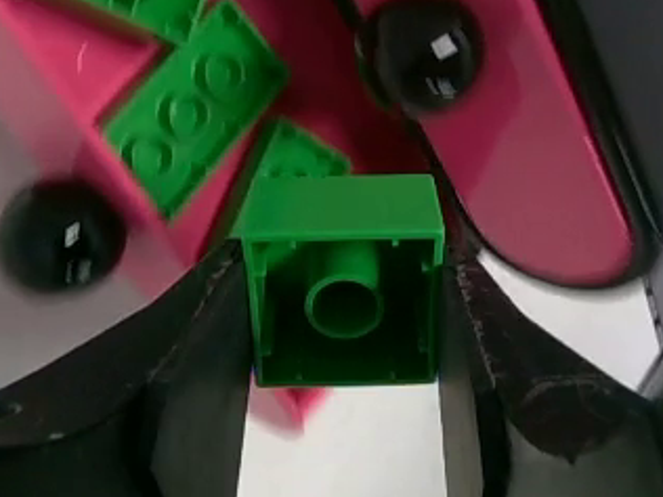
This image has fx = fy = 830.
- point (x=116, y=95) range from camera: 21.7 centimeters
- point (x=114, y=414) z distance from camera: 7.5 centimeters
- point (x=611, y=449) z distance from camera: 4.2 centimeters
